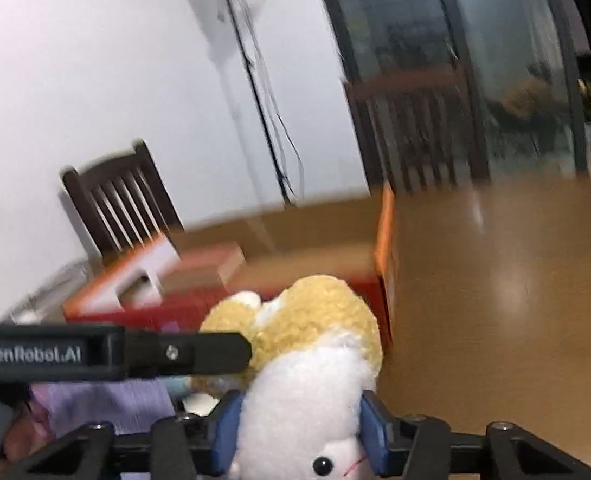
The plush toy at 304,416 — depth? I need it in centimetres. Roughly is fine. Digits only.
12
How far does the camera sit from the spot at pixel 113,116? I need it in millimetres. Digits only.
1180
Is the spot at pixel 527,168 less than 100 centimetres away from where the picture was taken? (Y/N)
N.
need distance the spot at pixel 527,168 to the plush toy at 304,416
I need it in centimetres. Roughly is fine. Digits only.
220
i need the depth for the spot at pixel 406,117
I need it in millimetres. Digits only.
1271
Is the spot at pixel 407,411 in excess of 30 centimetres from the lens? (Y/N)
N.
